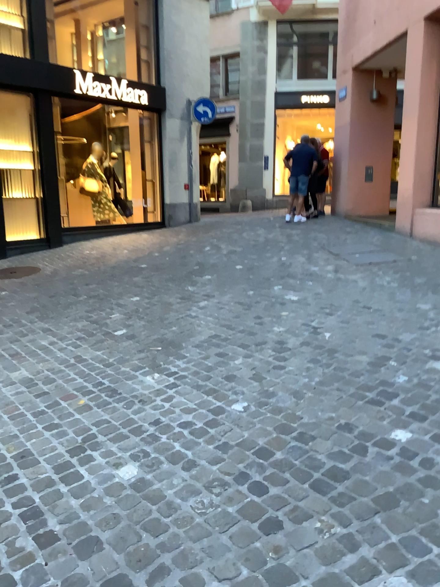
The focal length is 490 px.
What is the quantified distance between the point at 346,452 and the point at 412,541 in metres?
0.55

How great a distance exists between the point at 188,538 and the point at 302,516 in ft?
1.40

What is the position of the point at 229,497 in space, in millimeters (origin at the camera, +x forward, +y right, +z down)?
(1924, 40, 829)

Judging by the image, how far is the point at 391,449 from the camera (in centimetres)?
215

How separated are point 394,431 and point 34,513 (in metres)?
1.60

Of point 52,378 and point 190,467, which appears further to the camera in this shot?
point 52,378

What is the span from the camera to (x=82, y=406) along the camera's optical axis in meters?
2.83

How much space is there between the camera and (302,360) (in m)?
3.21

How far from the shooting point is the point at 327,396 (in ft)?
8.81

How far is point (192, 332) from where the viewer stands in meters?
3.97

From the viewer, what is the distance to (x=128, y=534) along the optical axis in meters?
1.77

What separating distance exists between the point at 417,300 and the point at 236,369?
6.46 feet

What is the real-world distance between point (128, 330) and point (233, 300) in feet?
3.74

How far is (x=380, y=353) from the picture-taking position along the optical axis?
3199 mm

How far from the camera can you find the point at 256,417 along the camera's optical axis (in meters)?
2.54

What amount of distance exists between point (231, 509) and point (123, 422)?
3.08ft

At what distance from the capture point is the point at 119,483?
2.07m

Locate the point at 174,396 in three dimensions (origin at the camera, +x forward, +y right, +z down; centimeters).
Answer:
(286, -26, 64)

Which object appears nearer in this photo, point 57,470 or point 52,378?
point 57,470

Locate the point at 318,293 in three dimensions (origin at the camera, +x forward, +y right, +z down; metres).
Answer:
(4.75, 0.97, 0.06)
